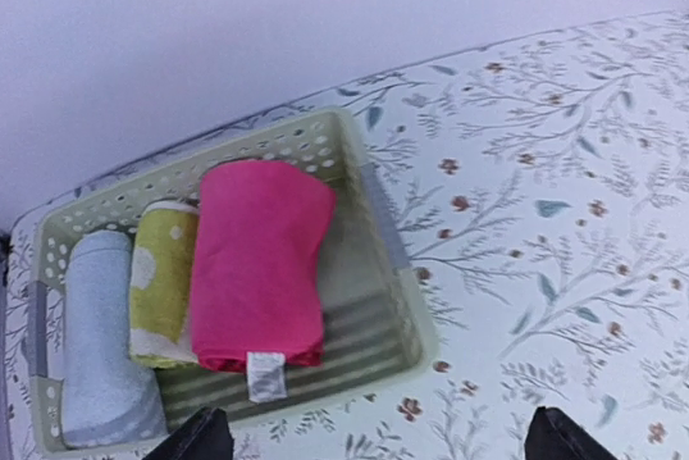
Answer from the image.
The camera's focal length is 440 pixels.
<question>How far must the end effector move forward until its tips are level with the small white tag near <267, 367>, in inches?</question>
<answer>5.3 in</answer>
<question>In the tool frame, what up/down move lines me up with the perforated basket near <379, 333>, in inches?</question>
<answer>5.2 in down</answer>
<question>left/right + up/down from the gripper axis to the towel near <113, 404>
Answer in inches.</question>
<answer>7.3 in left and 5.5 in down</answer>
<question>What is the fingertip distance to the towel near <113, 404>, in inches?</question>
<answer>10.1 in</answer>
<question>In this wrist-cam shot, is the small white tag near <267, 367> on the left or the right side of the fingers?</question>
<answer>Left</answer>
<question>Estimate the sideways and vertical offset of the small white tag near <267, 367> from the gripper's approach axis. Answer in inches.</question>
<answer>2.9 in left and 4.6 in down</answer>
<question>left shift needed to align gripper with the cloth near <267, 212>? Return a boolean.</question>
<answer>True</answer>
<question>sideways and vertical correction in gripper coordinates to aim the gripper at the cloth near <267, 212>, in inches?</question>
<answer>3.2 in left and 1.7 in down</answer>
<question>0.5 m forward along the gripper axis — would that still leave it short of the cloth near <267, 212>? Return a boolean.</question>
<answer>False</answer>
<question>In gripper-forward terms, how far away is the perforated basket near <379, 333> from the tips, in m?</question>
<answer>0.188 m</answer>
